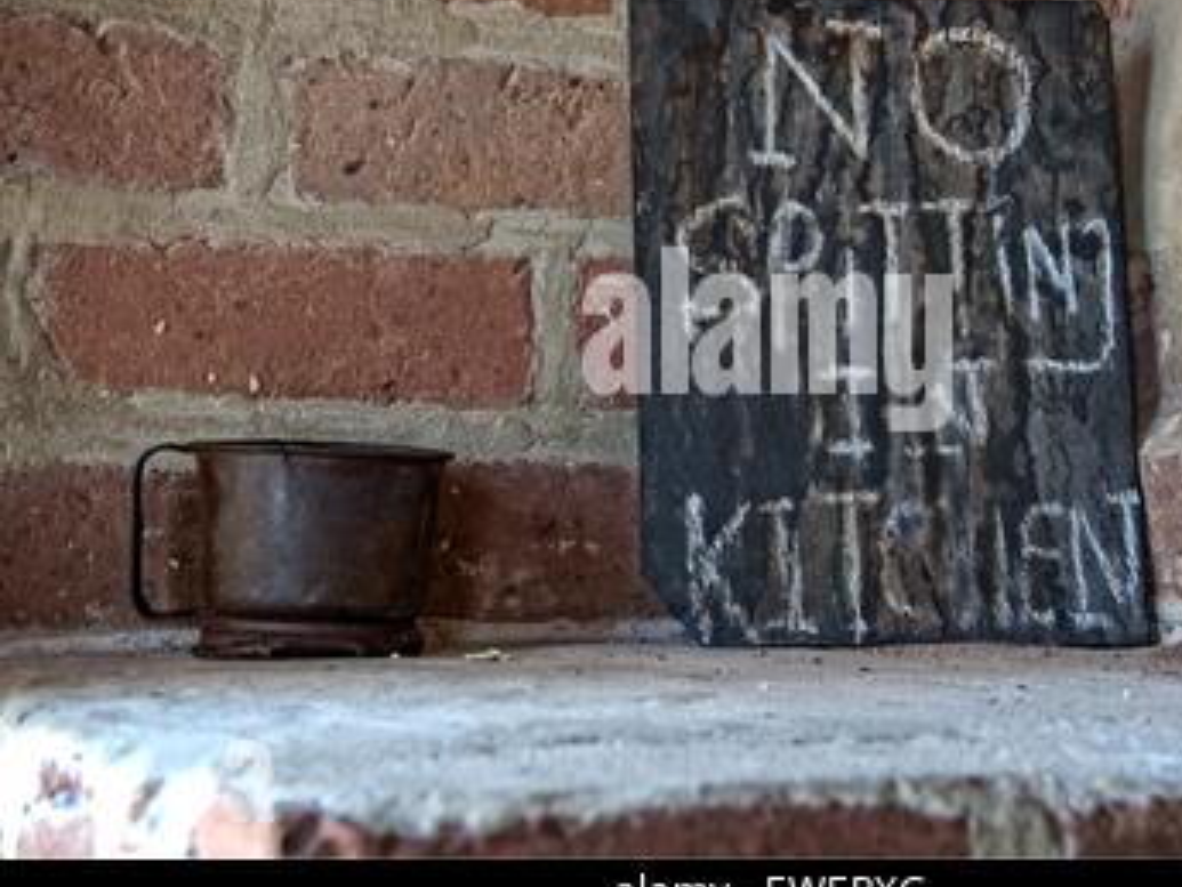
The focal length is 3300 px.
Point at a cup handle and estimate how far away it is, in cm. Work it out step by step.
Location: (138, 532)
Edges: (145, 614), (152, 446)
Span in the image = √((152 − 145)² + (614 − 446)²) = 168 px
Physical span ≈ 7.2 cm
Distance from the camera = focal length × physical span / span in the image = 3300 × 7.2 / 168 = 141.4 cm
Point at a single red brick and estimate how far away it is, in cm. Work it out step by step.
Location: (662, 837)
Edges: (286, 837), (964, 830)
Span in the image = √((964 − 286)² + (837 − 830)²) = 678 px
Physical span ≈ 20.3 cm
Distance from the camera = focal length × physical span / span in the image = 3300 × 20.3 / 678 = 98.8 cm
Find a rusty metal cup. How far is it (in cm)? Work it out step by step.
Location: (306, 546)
Edges: (135, 549), (433, 542)
Span in the image = √((433 − 135)² + (549 − 542)²) = 298 px
Physical span ≈ 12.6 cm
Distance from the camera = focal length × physical span / span in the image = 3300 × 12.6 / 298 = 139.5 cm
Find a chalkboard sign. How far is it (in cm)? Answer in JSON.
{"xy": [885, 320], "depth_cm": 147.9}
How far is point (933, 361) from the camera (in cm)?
147.9
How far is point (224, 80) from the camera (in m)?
1.48
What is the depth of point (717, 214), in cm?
147.3
